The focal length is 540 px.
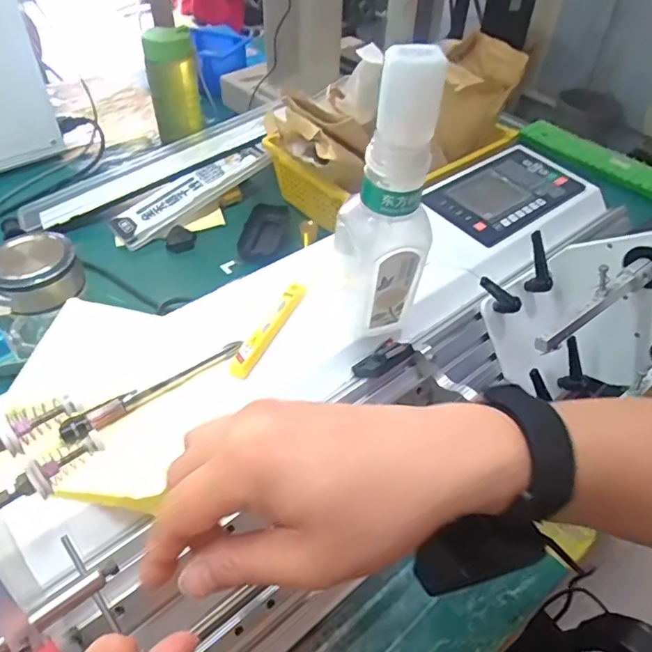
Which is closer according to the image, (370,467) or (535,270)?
(370,467)

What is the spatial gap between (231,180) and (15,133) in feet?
1.107

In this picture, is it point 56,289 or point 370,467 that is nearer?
point 370,467

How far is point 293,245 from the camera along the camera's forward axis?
697 mm

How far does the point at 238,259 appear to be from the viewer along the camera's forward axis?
0.692 metres

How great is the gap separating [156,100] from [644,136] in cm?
191.4

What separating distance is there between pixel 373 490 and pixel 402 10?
1.324 feet

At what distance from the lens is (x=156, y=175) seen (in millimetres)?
760

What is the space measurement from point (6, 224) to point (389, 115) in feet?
1.980

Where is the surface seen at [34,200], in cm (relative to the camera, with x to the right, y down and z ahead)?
(-41.3, -17.8, 76.0)

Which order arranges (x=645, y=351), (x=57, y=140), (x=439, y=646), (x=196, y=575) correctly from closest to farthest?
(x=196, y=575) → (x=439, y=646) → (x=645, y=351) → (x=57, y=140)

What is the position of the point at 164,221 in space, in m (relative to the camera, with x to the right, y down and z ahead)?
(-0.217, -0.141, 0.720)

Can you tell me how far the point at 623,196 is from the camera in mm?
848

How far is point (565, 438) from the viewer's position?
242mm

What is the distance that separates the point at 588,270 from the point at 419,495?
329 mm

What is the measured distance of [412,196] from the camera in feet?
1.120

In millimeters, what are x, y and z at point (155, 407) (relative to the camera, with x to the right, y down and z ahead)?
(-118, 57, 371)

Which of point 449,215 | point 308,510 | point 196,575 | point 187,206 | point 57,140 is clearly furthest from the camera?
point 57,140

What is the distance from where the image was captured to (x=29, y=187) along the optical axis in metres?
0.808

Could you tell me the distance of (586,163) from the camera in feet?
2.837

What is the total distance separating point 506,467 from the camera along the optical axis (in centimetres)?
23.0

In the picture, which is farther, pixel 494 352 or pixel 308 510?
pixel 494 352

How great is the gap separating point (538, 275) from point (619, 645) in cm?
35.8
